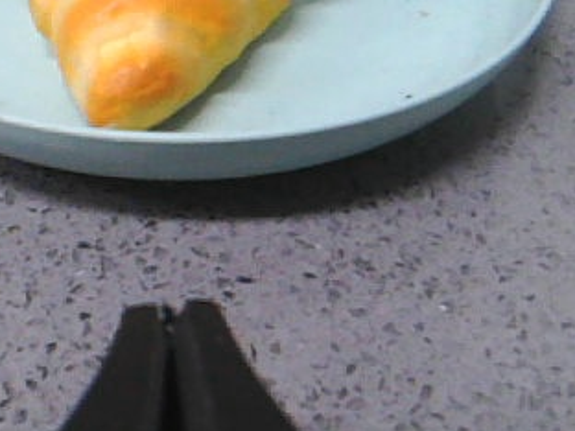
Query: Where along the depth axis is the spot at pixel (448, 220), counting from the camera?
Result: It's 20.2 centimetres away.
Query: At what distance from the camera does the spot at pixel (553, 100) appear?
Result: About 23.9 centimetres from the camera.
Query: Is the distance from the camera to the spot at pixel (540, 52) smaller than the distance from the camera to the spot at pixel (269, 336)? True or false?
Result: False
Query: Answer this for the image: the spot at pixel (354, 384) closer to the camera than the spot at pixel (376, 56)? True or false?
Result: True
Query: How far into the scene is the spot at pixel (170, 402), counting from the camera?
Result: About 9.0 centimetres from the camera.
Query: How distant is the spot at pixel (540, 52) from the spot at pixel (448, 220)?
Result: 7.8 centimetres or so.
